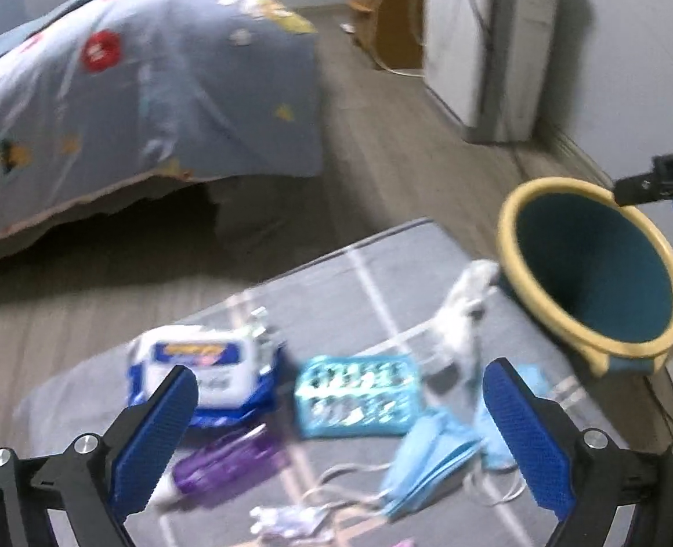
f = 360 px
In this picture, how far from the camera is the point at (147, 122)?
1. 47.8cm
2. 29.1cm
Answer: 1
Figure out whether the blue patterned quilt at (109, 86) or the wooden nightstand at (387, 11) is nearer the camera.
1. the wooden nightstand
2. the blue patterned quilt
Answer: 2
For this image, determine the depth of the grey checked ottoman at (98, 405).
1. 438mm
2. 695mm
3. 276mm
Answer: 3
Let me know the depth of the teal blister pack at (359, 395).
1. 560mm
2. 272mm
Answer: 2
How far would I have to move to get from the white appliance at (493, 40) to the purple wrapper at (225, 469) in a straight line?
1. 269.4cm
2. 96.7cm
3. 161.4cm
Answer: 2
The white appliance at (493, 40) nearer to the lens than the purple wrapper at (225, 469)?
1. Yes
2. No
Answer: 2
